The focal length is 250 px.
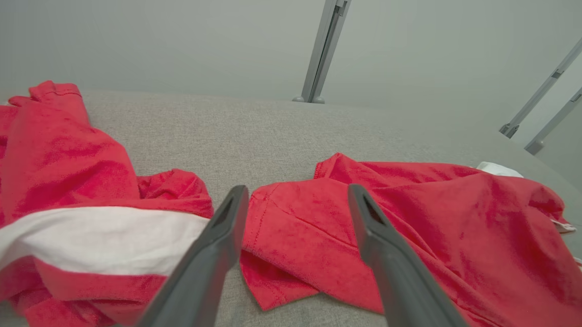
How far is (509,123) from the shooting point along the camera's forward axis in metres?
1.03

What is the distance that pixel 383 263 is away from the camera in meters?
0.07

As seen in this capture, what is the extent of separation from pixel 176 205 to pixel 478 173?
1.009 ft

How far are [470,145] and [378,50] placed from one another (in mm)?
388

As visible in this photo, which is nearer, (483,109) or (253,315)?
(253,315)

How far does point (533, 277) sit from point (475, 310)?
100mm

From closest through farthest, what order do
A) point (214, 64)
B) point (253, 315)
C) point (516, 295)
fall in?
point (253, 315), point (516, 295), point (214, 64)

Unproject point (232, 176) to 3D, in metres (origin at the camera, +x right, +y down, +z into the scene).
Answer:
(-0.060, 0.014, 0.257)

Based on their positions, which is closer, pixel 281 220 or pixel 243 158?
pixel 281 220

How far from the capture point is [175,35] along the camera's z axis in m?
0.54

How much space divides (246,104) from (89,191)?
10.60 inches

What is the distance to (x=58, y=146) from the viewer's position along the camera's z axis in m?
0.17

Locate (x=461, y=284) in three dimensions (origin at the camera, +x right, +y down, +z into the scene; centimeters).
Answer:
(13.9, 10.0, 19.9)

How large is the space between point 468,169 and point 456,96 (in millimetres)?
729

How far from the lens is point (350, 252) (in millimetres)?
197

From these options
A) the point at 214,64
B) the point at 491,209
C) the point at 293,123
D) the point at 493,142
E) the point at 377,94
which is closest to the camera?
the point at 491,209

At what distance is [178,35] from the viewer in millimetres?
546

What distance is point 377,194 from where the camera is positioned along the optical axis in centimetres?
25.4

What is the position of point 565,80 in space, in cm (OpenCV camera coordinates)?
(102.8, -31.2, 84.5)

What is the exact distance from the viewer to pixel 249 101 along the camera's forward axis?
16.42 inches

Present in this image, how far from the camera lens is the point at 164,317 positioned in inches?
2.23

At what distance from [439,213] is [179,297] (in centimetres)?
23.2

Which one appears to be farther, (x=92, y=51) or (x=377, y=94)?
(x=377, y=94)
